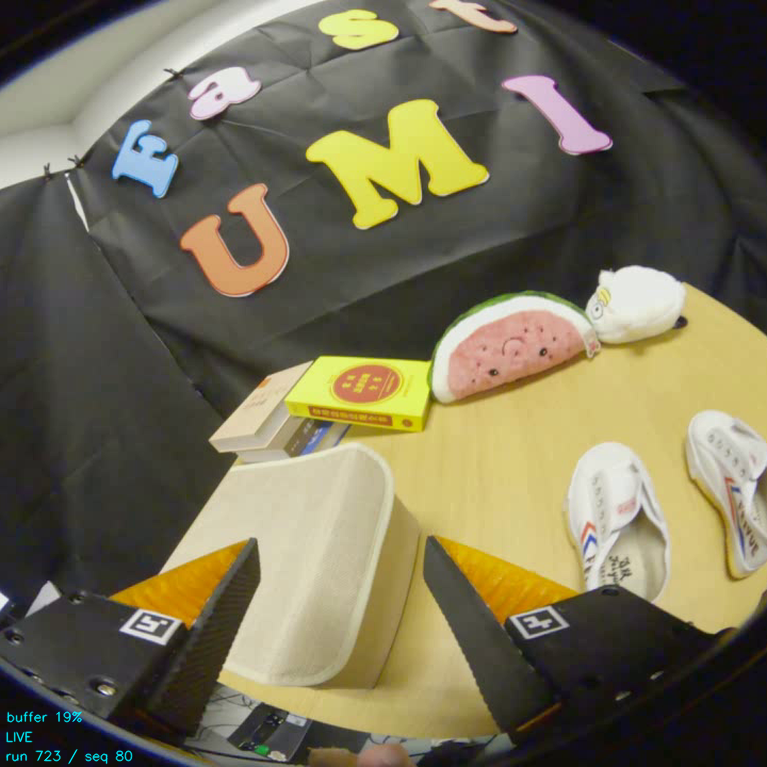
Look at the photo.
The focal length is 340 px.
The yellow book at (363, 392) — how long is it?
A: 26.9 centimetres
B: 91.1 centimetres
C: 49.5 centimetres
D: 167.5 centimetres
A
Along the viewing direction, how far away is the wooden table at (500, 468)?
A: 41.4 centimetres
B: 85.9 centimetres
A
